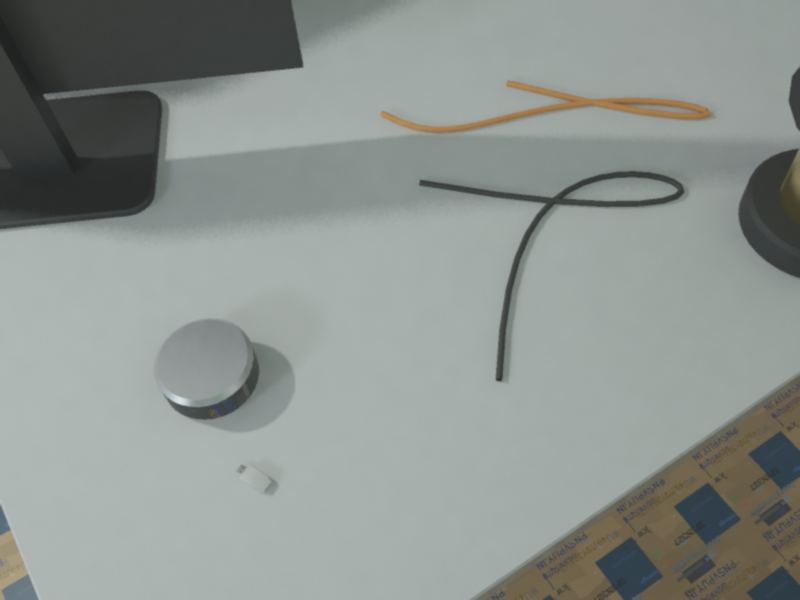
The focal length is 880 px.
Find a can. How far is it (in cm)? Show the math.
Pixel: (206, 369)
Edges: (160, 388), (253, 349)
Size in pixels = √((253 - 160)² + (388 - 349)²) = 101 px
True size ≈ 8.3 cm
Distance = focal length · true size / size in pixels = 880 · 8.3 / 101 = 72.3 cm
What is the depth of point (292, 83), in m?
0.959
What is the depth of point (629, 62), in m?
0.948
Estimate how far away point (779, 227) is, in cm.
77.8
